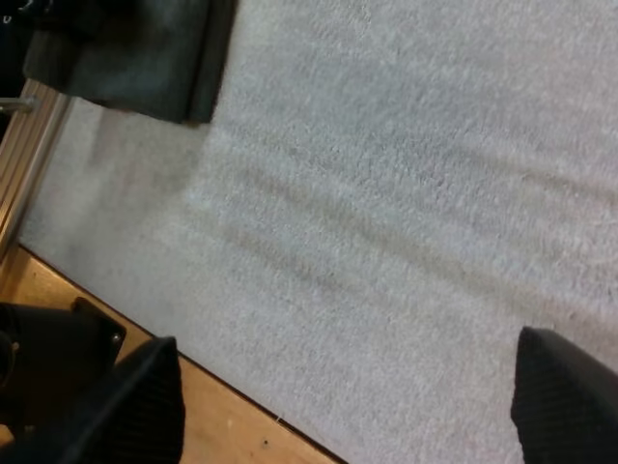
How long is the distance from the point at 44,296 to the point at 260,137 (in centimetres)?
29.1

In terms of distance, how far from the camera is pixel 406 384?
37.3 cm

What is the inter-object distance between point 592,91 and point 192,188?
1.055 feet

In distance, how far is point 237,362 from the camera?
449mm

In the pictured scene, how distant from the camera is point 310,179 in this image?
447mm

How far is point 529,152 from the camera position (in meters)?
0.358

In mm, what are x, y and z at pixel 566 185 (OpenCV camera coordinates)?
(144, -32, 342)

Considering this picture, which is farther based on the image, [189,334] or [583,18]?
[189,334]

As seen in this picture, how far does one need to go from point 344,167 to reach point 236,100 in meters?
0.137

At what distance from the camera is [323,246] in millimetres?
428

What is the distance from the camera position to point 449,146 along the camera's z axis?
0.388 metres

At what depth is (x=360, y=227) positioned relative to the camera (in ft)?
1.356

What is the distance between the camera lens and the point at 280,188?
18.17 inches

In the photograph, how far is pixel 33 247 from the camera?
0.626m

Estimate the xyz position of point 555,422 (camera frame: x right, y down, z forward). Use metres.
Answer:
(0.041, 0.031, 0.100)

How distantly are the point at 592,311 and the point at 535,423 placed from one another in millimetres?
241

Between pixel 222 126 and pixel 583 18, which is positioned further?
pixel 222 126

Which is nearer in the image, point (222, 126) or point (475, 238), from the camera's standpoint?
point (475, 238)

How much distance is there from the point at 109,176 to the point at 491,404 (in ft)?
1.378

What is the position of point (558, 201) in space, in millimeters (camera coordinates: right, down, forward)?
(140, -23, 343)

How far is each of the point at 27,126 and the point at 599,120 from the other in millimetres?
584
